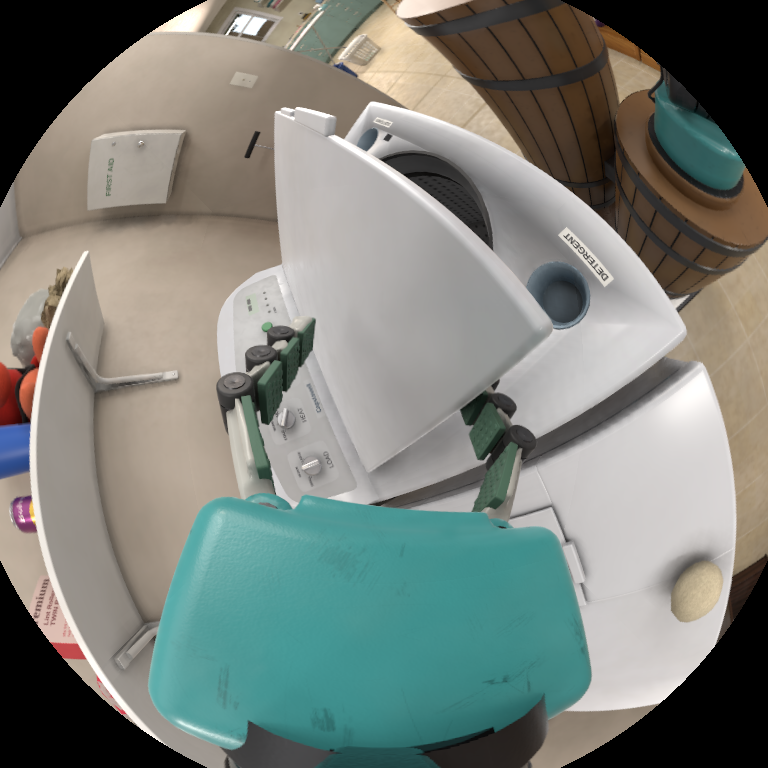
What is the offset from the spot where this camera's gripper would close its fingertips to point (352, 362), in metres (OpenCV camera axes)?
(-0.034, -0.007, 0.120)

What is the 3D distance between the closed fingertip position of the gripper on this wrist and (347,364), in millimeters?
149

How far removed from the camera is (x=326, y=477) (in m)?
0.455

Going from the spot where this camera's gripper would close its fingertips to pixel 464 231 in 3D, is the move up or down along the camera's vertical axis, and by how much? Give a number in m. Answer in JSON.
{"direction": "up", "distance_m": 0.041}

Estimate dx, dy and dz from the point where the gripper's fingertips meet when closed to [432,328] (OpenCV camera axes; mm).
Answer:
(23, -11, -30)

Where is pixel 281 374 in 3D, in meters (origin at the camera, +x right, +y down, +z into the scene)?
(-0.044, -0.004, 0.102)

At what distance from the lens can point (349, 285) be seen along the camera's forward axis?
199 millimetres

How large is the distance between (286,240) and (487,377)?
503mm

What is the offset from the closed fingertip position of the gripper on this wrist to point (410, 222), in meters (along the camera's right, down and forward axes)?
(0.012, -0.058, -0.048)

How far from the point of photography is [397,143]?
29.5 centimetres

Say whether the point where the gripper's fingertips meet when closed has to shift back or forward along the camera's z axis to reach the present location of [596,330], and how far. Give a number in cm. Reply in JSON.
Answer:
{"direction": "forward", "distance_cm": 2.7}

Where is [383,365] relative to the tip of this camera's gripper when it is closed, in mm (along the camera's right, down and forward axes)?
(-1, 2, 43)

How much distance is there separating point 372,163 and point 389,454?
25.4cm

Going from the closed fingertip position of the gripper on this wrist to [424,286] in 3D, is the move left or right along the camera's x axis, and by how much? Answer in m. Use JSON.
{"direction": "right", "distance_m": 0.018}

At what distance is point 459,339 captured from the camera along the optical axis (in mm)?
103

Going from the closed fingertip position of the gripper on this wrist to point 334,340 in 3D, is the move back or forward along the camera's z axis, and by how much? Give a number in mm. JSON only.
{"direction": "forward", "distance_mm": 163}

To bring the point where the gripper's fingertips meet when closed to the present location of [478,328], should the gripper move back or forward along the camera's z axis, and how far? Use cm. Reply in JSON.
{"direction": "back", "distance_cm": 5.8}

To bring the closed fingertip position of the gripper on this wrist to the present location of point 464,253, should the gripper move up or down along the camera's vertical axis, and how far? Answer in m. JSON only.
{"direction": "up", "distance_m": 0.032}

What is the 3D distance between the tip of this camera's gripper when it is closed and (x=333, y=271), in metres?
0.129

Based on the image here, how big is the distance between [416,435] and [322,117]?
0.269 metres
